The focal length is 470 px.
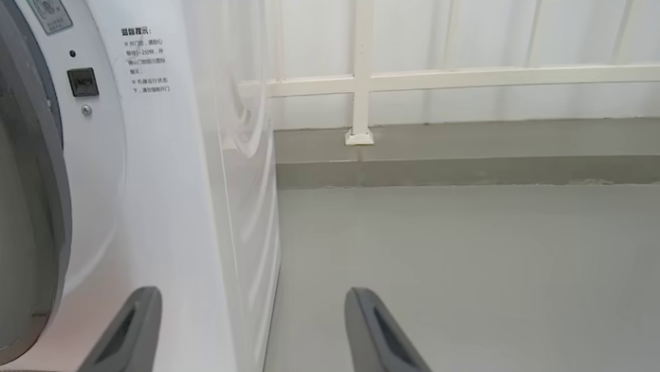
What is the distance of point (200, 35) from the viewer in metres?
0.378

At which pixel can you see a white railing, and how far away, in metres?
(485, 79), 1.358 metres

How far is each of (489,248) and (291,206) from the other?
479 mm

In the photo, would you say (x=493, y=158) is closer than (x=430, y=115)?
Yes

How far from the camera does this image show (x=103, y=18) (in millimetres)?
343

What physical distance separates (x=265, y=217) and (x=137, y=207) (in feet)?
1.091

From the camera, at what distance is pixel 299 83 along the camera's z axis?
54.76 inches

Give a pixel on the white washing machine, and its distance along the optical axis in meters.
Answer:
(172,198), 0.406 meters

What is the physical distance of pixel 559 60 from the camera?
1.405 metres

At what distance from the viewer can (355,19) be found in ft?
4.434

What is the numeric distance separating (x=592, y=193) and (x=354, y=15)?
748 millimetres

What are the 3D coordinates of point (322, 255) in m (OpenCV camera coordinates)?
(-0.017, 0.152, 1.030)

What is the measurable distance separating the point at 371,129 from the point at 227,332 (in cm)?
109.6

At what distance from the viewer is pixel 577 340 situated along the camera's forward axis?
2.621 feet

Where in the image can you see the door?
(12,170)

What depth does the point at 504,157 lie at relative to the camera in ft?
4.252

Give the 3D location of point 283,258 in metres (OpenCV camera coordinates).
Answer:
(-0.103, 0.157, 1.013)

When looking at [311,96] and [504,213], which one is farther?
[311,96]

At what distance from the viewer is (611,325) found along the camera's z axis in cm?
83.1

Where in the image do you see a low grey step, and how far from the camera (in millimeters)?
(533, 156), 1299 millimeters

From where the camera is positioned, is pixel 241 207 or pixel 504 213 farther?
pixel 504 213
